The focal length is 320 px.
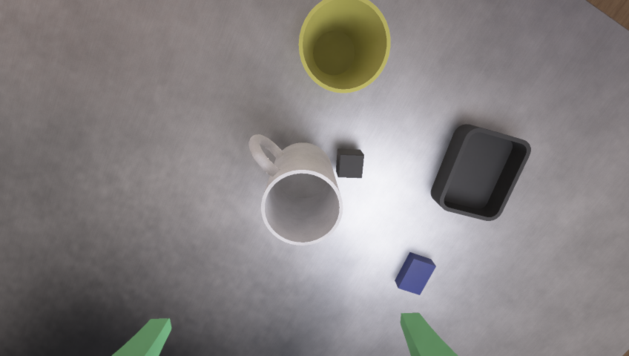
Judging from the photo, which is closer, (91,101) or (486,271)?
(91,101)

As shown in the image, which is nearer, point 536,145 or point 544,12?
point 544,12

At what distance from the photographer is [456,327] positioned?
461 millimetres

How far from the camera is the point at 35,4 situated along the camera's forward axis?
12.62 inches

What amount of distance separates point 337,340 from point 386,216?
0.661ft

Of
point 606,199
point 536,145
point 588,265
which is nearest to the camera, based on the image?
point 536,145

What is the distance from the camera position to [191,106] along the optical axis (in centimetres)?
35.5

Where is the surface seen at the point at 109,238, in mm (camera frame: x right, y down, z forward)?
(-257, 76, 402)

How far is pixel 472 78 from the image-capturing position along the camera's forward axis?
0.35m

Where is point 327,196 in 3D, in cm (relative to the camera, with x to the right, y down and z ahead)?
(1.4, 2.1, 35.1)

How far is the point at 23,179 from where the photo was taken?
0.38m

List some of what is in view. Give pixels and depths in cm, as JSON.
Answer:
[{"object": "block", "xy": [349, 163], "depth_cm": 35.3}, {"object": "cup", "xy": [344, 44], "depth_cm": 33.7}, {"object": "mug", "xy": [298, 195], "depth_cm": 38.7}, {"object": "tray", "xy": [479, 172], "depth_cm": 38.6}]

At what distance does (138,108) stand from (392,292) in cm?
39.1

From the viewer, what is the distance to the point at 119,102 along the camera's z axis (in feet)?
1.15

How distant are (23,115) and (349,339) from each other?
491mm

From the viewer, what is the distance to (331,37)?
13.17 inches

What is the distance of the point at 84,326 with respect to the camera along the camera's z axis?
441mm

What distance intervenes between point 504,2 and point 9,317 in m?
0.72
